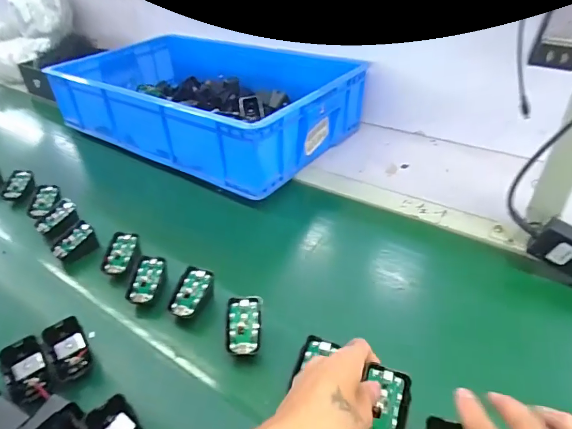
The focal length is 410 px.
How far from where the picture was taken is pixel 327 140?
2.798ft

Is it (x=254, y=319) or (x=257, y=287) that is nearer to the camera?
(x=254, y=319)

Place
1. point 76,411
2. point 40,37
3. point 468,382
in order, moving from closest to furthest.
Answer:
point 76,411 → point 468,382 → point 40,37

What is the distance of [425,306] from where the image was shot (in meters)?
0.764

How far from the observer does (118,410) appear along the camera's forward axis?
394 mm

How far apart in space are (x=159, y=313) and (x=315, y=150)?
0.455 metres

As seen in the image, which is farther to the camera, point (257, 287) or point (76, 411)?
point (257, 287)

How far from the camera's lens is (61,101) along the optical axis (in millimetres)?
951

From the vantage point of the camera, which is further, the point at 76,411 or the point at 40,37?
the point at 40,37

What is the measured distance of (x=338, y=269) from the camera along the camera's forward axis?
0.794 meters

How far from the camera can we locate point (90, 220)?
2.117 feet

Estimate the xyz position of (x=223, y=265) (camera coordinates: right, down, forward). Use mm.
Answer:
(-108, 89, 703)

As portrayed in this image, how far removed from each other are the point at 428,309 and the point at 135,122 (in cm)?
68.0

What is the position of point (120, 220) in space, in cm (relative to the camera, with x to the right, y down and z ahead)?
(-26.7, 1.0, 64.0)

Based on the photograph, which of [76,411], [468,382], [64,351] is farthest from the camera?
[468,382]

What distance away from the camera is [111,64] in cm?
108.0

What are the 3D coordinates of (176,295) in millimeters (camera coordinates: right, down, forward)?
(-145, 107, 532)

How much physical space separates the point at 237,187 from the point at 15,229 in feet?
1.458

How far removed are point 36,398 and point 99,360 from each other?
0.237 ft

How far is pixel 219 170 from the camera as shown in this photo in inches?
28.76

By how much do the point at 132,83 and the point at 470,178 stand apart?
0.912m

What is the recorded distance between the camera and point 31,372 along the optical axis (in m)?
0.452

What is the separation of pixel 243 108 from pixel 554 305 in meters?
0.694
